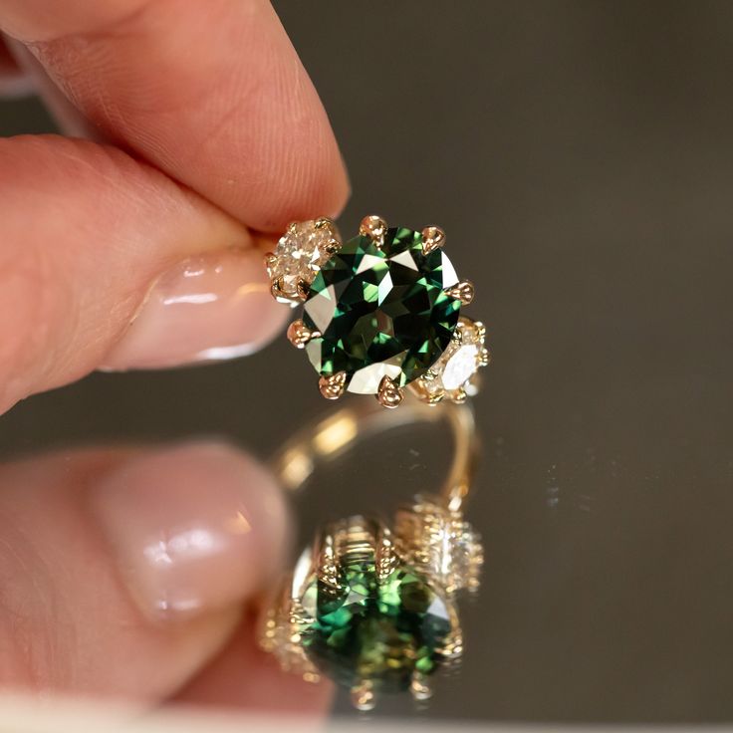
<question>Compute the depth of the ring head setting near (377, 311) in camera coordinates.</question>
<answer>105 mm</answer>
